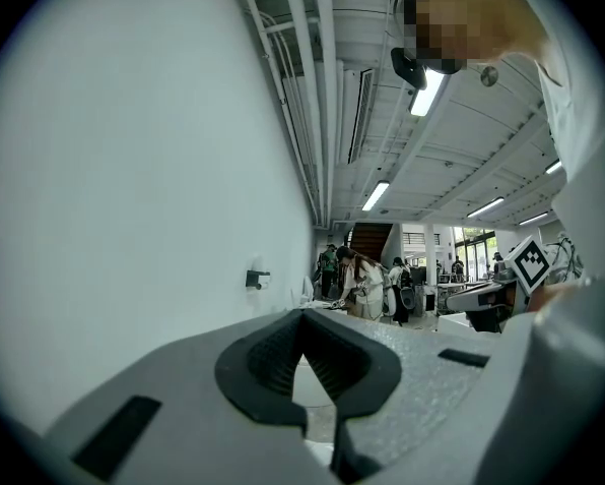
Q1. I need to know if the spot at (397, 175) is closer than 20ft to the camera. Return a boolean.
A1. true

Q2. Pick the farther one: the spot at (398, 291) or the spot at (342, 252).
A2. Probably the spot at (398, 291).

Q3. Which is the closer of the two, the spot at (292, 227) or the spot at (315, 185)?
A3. That's the spot at (292, 227).

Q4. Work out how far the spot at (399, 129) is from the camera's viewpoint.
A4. About 5.0ft from the camera.

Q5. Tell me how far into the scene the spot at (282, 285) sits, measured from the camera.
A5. Looks like 5.6ft.

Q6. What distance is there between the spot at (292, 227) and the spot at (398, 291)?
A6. Approximately 9.7ft.

